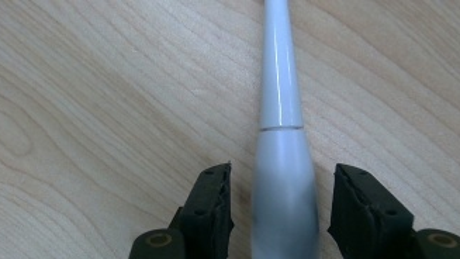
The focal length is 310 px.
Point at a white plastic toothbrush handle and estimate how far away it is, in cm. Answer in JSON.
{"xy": [283, 232], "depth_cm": 8.7}
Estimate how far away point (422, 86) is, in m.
0.119
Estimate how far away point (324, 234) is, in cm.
11.6
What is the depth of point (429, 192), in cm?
12.1
